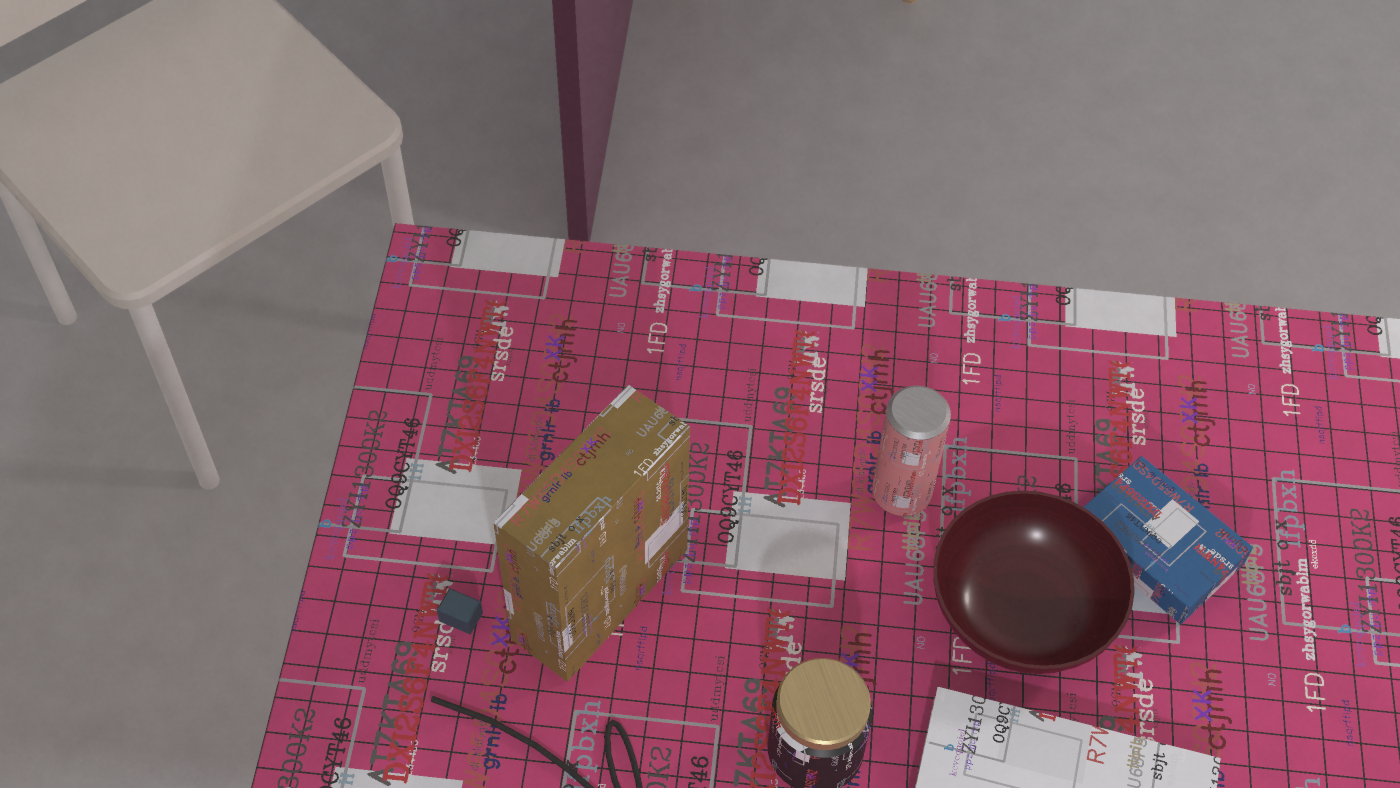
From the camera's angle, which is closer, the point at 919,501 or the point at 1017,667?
the point at 1017,667

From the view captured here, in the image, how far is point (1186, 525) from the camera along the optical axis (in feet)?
5.182

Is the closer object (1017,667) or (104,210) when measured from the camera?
(1017,667)

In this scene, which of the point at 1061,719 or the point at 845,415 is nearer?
the point at 1061,719

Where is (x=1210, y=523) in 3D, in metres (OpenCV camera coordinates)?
(0.437, 0.111, 1.581)

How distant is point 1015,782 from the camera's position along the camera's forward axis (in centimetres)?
145.9

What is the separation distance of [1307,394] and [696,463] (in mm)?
566

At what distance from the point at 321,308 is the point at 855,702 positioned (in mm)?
1582

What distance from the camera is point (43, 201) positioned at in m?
2.304

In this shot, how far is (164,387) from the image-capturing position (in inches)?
94.26

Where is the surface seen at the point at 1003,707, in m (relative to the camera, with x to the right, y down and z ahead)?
(0.246, 0.254, 1.495)

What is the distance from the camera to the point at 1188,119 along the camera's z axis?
3.027 m

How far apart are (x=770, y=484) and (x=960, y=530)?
0.176 metres

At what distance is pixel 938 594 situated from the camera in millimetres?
1512

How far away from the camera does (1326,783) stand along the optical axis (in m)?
1.487

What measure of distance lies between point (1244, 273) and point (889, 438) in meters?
1.506

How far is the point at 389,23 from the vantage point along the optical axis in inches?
122.73

